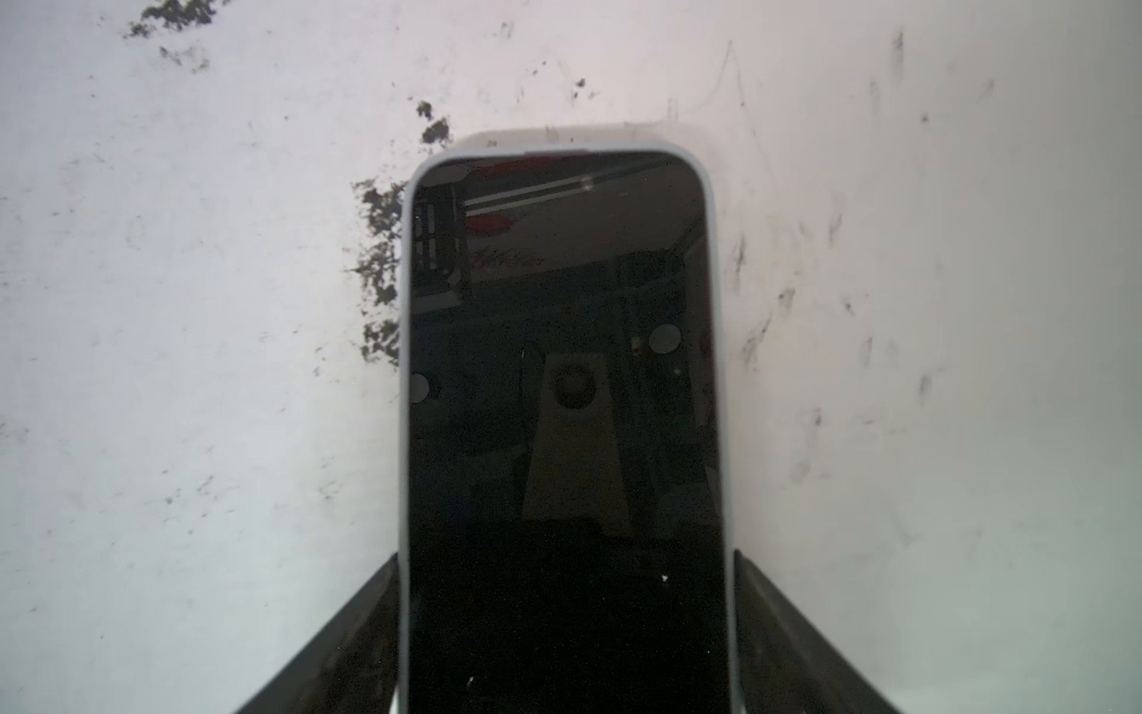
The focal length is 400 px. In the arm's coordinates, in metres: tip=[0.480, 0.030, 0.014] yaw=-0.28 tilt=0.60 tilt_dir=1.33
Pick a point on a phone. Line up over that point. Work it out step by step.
Phone: pixel (568, 603)
Going straight down, the gripper lands at: (570, 581)
Offset right in the picture ≈ 0.000 m
Offset up in the picture ≈ -0.003 m
Picture right, in the arm's axes = (cos(yaw), sin(yaw)) = (cos(-0.28), sin(-0.28)) = (0.961, -0.276)
Picture up, in the arm's axes = (-sin(yaw), cos(yaw)) = (0.276, 0.961)
Move = offset right · picture right + offset up · picture up = 0.000 · (0.961, -0.276) + (-0.003) · (0.276, 0.961) = (-0.001, -0.003) m
Goal = tip + move = (0.480, 0.030) + (-0.001, -0.003) = (0.479, 0.027) m
Length of the move = √((-0.001)² + (-0.003)²) = 0.003 m
Lined up before the move (within 0.02 m)? 0.003 < 0.02, so yes
